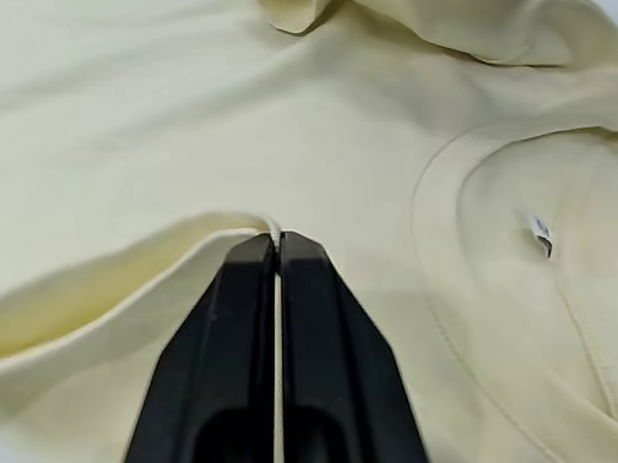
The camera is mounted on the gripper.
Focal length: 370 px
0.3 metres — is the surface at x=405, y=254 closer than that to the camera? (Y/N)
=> Y
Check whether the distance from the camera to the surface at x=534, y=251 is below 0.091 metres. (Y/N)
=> N
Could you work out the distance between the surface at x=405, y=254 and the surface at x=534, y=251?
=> 0.058 metres
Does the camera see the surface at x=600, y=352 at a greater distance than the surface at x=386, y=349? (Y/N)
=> Y
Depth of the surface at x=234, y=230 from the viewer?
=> 0.137 metres
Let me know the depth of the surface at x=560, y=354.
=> 0.133 metres
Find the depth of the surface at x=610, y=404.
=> 0.124 metres
